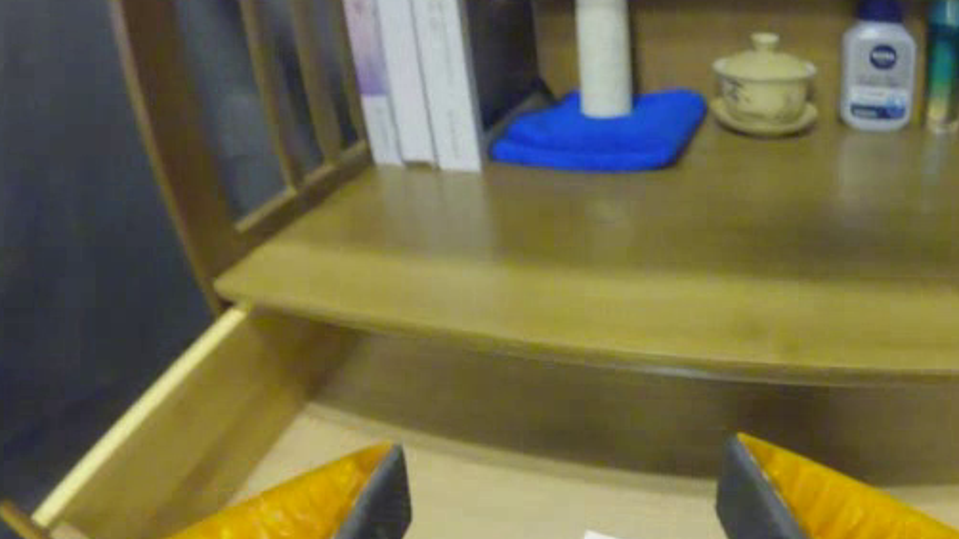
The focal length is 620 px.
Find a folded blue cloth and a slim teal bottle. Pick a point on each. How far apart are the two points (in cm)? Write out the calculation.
Folded blue cloth: pixel (600, 130), depth ~ 45.8 cm
Slim teal bottle: pixel (948, 60), depth ~ 42.9 cm
Offset in the image plane ~ 30.2 cm
Depth offset = 45.8 - 42.9 = 2.9 cm
Straight-line distance = sqrt(offset in the image plane**2 + depth offset**2) = sqrt(30.2**2 + 2.9**2) = 30.3 cm
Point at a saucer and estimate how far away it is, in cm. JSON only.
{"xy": [767, 130], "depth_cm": 47.3}
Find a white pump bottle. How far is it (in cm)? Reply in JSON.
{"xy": [602, 23], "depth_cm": 48.0}
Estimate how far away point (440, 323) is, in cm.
29.1
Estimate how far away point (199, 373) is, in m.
0.293
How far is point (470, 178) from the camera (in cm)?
44.8
